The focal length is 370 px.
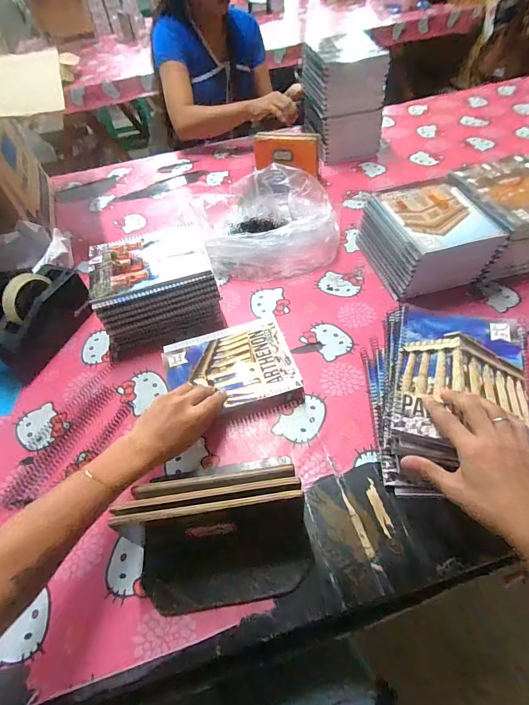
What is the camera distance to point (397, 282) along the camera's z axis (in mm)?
663

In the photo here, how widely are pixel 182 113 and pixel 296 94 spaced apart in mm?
340

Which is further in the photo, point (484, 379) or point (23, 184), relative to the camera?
point (23, 184)

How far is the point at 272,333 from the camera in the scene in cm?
62.2

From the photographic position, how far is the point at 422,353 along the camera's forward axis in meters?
0.485

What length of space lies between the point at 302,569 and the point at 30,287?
60.8 centimetres

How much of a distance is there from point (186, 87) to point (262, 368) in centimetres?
96.3

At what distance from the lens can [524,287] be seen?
673 millimetres

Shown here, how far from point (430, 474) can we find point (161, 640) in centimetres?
34.0

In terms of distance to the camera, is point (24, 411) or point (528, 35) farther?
point (528, 35)

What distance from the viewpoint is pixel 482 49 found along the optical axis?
77.17 inches

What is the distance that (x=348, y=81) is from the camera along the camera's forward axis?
0.869 m

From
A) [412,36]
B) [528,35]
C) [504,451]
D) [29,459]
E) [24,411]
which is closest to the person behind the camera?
[504,451]

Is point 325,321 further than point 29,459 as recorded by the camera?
Yes

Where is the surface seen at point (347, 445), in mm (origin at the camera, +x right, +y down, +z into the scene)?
(117, 131, 514)

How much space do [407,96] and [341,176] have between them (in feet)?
5.720

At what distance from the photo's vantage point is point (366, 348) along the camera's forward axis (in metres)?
0.607

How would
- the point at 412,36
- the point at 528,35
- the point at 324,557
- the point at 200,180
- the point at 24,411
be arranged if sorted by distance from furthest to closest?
the point at 412,36 → the point at 528,35 → the point at 200,180 → the point at 24,411 → the point at 324,557

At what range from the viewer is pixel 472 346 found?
1.591 ft

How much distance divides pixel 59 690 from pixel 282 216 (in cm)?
83.2

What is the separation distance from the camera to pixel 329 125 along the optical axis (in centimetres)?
93.5

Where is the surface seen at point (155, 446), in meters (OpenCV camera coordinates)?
(-0.131, 0.114, 0.441)

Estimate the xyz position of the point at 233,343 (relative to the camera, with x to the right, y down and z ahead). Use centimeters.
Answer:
(-5.1, -1.5, 61.6)
